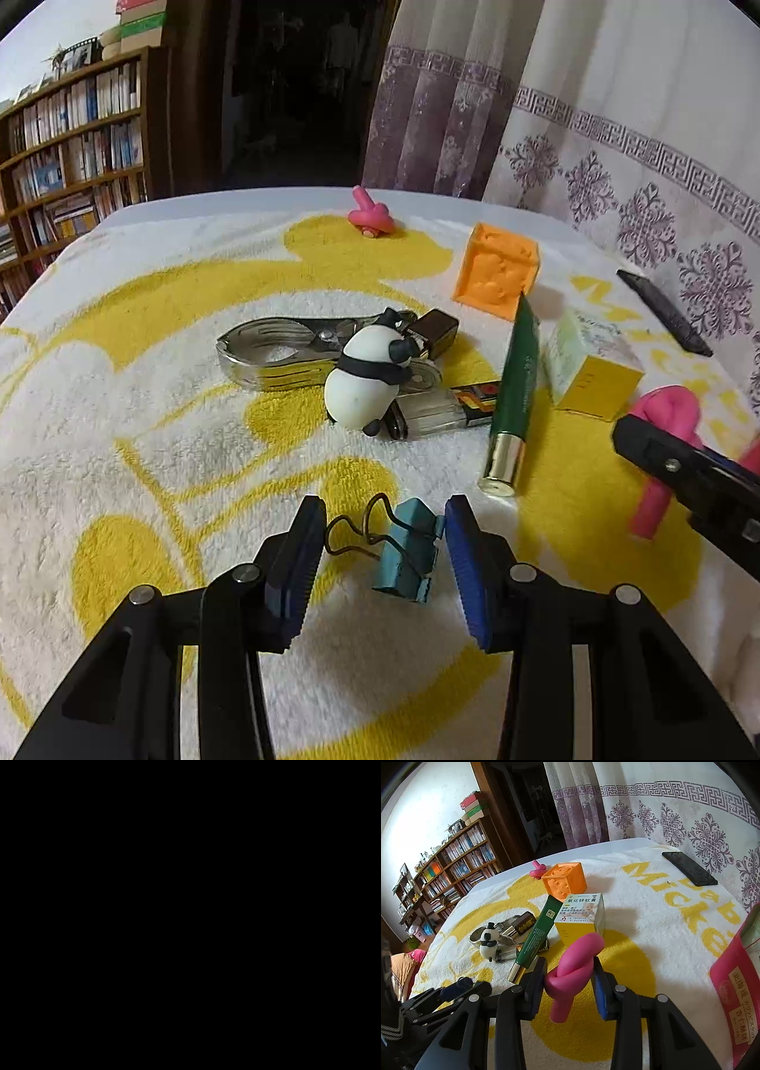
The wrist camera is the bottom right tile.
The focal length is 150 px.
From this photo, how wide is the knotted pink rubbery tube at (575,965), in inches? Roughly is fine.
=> Roughly 1 inch.
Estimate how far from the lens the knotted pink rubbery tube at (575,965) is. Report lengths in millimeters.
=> Roughly 95 millimeters.
